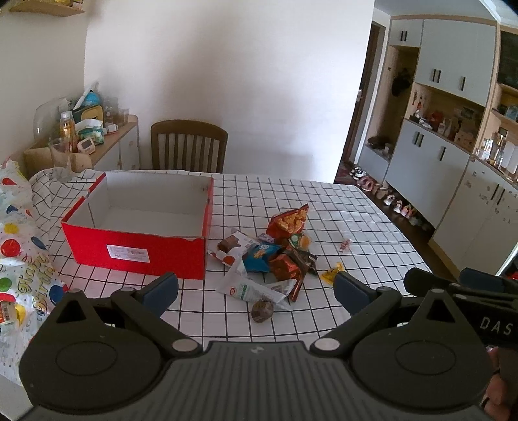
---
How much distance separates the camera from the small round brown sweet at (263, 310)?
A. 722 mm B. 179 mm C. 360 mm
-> C
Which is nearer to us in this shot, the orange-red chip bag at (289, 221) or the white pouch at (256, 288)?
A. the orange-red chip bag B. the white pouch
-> B
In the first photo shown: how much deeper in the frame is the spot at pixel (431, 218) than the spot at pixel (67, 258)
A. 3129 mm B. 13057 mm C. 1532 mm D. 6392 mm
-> C
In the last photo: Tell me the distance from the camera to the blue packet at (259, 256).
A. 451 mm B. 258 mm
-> A
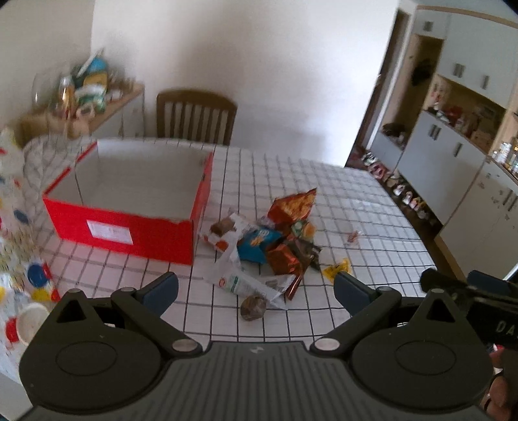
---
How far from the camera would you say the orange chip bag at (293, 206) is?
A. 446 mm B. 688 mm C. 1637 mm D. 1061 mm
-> A
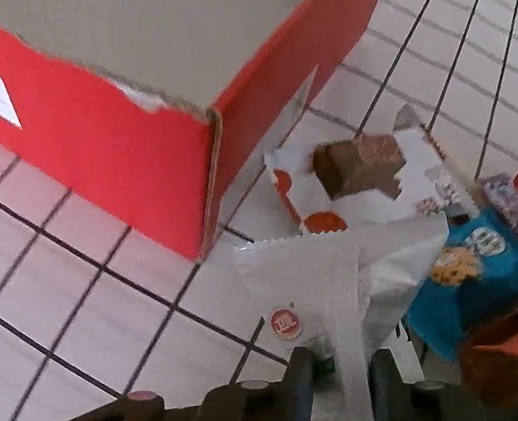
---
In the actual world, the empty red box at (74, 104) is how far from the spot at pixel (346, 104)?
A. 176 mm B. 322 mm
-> A
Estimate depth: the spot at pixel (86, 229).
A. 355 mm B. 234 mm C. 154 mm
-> B
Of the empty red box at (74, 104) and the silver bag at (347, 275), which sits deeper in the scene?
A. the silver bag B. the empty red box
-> B
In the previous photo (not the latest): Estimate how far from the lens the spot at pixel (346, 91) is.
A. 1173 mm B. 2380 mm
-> A
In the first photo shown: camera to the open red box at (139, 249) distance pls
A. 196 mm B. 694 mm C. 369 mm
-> C
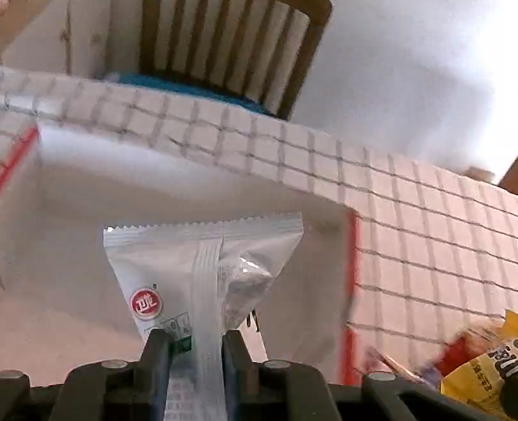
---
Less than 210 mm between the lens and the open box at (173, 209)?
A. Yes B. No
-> B
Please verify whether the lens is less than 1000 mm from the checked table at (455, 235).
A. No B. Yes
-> B
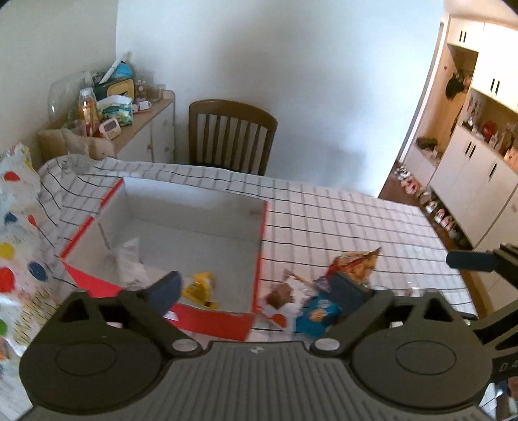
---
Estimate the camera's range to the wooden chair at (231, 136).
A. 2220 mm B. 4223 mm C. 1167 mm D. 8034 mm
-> C
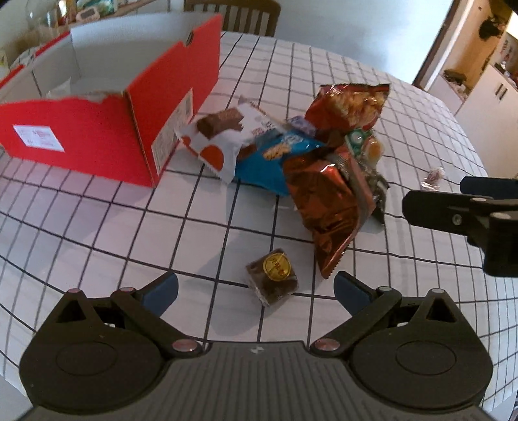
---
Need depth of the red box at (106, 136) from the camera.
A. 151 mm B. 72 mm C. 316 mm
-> A
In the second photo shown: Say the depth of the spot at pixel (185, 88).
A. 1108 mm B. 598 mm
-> A
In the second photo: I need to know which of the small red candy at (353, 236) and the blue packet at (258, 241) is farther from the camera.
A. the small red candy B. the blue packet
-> A
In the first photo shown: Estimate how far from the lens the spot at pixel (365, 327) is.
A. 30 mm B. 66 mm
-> B
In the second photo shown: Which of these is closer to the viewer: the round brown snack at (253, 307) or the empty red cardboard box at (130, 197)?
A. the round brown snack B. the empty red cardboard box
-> A
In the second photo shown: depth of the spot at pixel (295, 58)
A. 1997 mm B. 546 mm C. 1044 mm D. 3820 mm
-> C
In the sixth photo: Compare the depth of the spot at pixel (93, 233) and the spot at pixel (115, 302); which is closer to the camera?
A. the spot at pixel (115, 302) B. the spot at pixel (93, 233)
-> A
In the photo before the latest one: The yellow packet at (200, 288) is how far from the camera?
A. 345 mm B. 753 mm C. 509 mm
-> A
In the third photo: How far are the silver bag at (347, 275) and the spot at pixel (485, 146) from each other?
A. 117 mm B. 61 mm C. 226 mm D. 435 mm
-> C
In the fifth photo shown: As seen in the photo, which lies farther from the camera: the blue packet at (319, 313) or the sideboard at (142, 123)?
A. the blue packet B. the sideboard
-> B
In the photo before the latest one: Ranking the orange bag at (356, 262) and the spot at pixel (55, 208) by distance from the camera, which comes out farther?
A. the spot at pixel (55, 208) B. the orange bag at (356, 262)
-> A
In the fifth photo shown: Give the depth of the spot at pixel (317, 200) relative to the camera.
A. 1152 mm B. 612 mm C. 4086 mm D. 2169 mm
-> B
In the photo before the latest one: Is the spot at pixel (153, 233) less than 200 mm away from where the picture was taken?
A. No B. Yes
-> A
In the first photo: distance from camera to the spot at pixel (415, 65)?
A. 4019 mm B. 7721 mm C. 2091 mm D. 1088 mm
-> C
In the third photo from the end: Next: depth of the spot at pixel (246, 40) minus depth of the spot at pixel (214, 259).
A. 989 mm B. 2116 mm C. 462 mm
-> A
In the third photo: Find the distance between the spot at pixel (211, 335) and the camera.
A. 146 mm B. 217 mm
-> B
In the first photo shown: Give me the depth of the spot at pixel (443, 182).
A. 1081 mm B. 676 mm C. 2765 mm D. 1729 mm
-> D
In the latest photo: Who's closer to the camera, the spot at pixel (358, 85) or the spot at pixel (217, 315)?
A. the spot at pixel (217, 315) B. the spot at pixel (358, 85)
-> A
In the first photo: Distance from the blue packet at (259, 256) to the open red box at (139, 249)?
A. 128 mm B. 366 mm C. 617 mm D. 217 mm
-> D
